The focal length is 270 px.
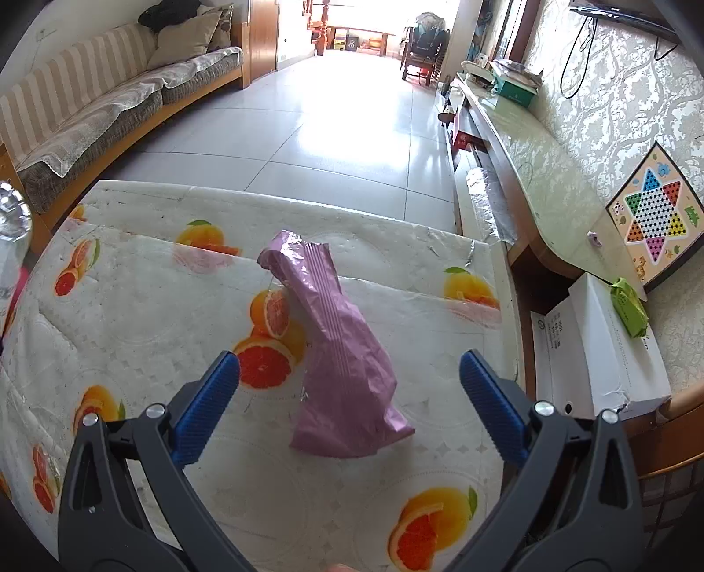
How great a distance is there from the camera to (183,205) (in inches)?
9.30

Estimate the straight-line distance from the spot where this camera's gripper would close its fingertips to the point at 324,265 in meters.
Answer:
0.049

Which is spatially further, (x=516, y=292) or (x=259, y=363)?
(x=516, y=292)

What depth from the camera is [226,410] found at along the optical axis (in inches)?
5.56

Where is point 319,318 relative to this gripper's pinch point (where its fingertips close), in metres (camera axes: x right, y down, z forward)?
(-0.016, -0.016, 0.000)

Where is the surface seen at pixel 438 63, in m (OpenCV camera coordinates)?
(0.901, -2.166, 2.020)

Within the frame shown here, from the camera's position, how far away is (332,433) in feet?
0.414

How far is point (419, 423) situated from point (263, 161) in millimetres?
1130

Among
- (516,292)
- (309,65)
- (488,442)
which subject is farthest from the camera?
(309,65)

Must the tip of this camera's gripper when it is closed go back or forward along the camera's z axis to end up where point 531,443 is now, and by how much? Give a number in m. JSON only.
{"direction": "back", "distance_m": 0.076}

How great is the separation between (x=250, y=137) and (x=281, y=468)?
1.384 metres

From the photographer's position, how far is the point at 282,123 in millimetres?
1269

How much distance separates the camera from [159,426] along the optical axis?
55 millimetres

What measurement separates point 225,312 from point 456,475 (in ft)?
0.639

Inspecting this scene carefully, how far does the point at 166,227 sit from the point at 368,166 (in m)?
1.006

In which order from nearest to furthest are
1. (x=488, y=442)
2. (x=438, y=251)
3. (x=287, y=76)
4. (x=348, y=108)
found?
(x=488, y=442)
(x=438, y=251)
(x=348, y=108)
(x=287, y=76)

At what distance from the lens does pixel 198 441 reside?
65 millimetres

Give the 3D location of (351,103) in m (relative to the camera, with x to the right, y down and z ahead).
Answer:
(0.011, -1.170, 1.567)

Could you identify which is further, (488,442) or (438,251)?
(438,251)

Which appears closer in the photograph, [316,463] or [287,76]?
[316,463]

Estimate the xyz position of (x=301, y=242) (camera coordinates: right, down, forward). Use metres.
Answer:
(-0.029, -0.020, 0.161)

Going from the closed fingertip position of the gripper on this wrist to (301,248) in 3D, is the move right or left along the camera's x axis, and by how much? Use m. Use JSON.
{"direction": "left", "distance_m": 0.029}

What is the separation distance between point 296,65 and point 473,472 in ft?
10.679

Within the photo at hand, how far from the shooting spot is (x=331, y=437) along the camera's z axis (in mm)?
125

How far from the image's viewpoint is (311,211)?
0.813ft

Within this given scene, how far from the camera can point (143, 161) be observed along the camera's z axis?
989 millimetres

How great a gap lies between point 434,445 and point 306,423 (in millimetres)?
83
